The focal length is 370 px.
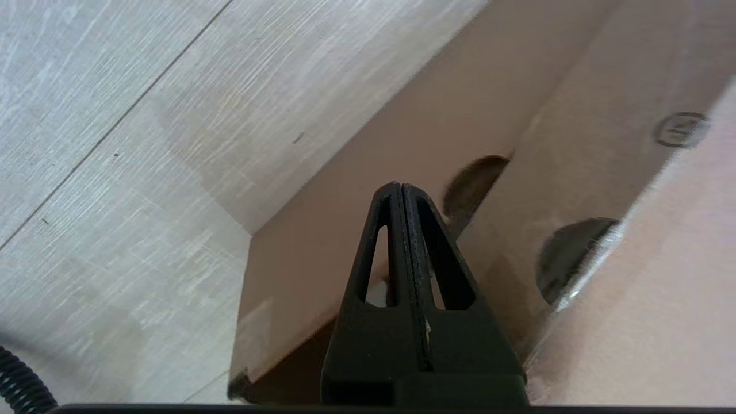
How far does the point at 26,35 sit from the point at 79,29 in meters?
0.026

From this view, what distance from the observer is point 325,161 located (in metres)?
0.261

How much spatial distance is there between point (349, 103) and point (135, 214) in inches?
6.58

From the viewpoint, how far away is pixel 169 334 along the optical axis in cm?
32.4

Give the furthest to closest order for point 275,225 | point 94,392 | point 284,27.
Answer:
point 94,392
point 275,225
point 284,27

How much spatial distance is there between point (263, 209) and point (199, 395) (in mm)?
231

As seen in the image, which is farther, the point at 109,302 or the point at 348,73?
the point at 109,302

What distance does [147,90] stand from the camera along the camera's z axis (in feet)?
0.712

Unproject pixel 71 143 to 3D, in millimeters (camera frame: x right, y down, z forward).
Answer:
(-179, -40, 224)

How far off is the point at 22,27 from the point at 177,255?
16.0cm

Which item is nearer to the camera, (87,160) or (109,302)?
(87,160)

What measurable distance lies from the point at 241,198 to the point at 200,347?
165 millimetres

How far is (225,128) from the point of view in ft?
0.775

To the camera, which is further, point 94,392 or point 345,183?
point 94,392

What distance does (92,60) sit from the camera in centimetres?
20.3

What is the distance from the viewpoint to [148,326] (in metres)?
0.314

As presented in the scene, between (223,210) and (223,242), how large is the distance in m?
0.030

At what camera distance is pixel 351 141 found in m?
0.252

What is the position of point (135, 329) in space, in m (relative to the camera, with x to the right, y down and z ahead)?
(-0.195, 0.102, 0.313)

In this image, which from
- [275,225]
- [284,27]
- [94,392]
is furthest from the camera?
[94,392]

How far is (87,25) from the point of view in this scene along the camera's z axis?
0.637ft

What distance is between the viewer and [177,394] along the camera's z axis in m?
0.366

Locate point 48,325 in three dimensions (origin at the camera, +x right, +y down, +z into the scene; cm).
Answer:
(-25.3, 9.3, 29.5)
